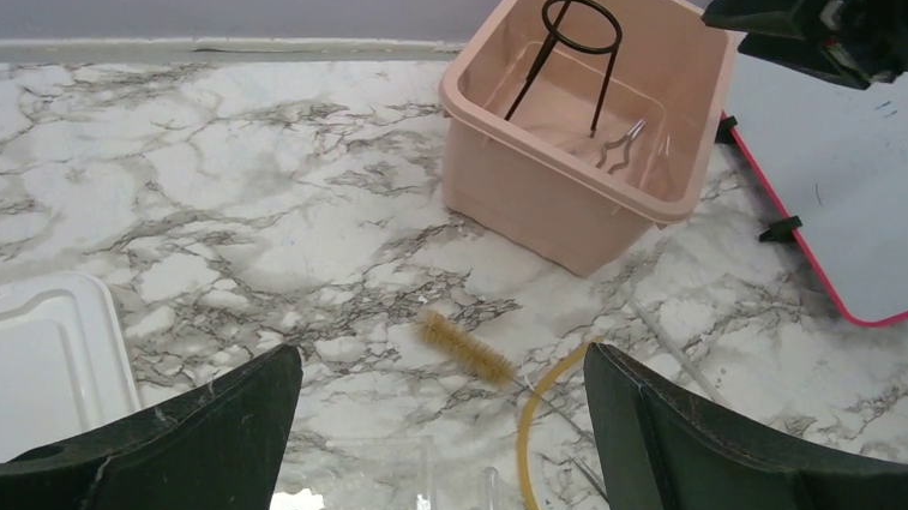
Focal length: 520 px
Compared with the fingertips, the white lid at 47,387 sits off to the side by 280 mm to the left.
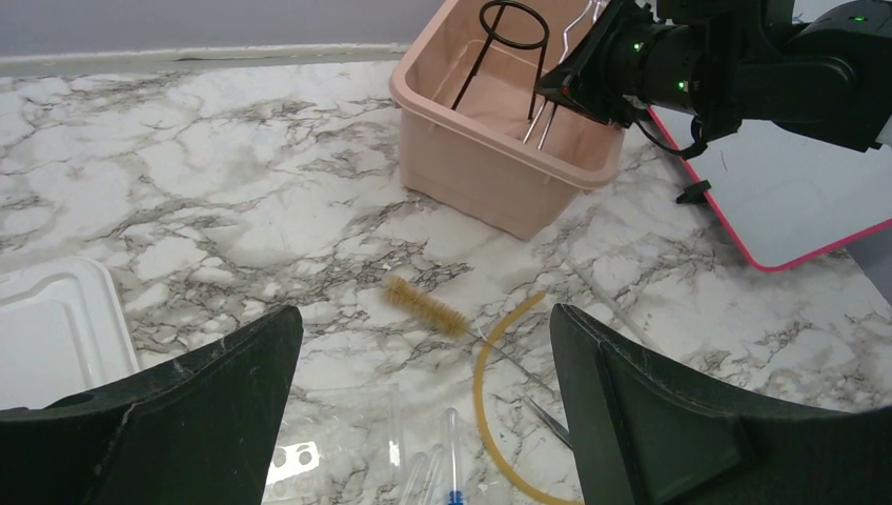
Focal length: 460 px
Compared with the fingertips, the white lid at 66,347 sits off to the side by 293 mm to the left.
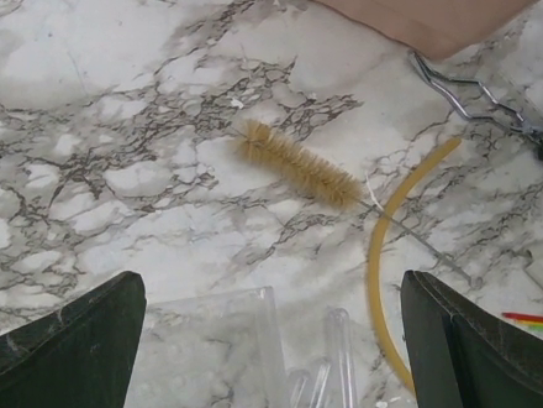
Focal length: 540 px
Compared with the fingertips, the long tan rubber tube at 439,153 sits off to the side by 111 mm to the right.
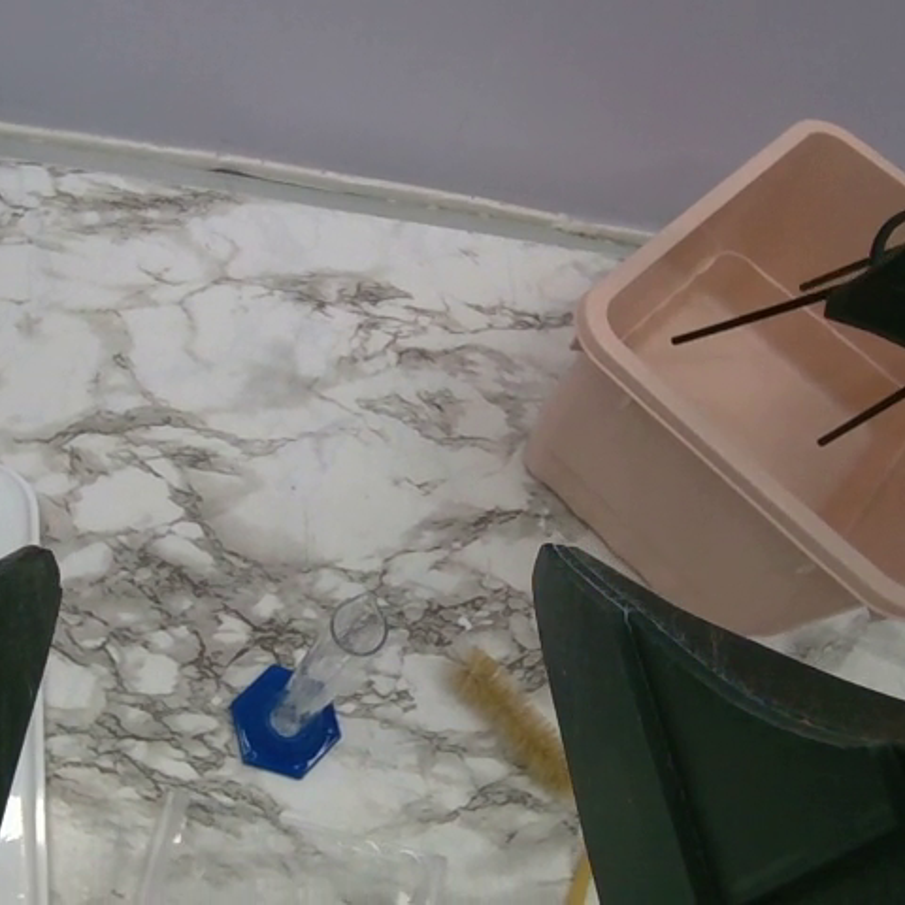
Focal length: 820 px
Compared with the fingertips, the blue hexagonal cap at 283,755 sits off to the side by 20 mm to the left.
